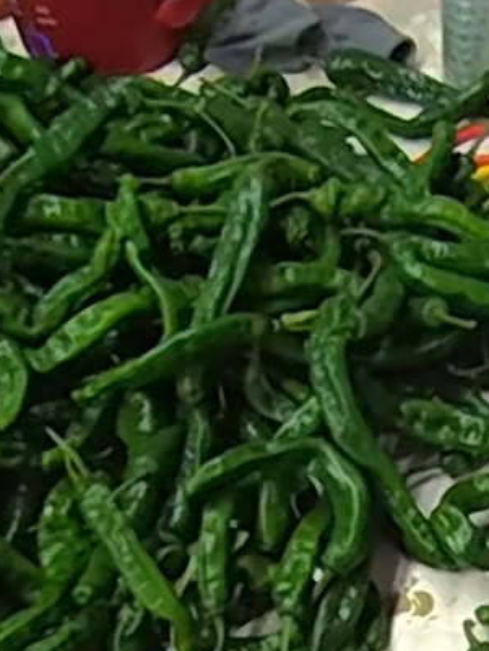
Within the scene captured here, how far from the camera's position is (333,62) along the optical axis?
0.874 meters

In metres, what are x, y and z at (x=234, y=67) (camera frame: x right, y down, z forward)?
(-0.006, -0.224, 0.921)

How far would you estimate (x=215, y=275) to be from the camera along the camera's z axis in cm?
59.1

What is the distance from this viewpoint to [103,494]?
55.5cm

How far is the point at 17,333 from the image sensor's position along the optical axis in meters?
0.606

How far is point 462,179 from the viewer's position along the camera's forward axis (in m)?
0.687

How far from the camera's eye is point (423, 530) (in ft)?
1.833

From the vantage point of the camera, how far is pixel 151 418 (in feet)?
1.966

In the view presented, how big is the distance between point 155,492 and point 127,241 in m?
0.145

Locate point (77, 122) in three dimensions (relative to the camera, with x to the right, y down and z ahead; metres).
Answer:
(-0.098, -0.121, 0.644)

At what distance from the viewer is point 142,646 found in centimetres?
53.9

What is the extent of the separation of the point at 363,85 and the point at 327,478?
1.377ft

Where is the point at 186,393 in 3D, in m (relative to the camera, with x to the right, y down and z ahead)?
(-0.032, 0.039, 0.585)

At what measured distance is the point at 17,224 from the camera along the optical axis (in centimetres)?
61.6
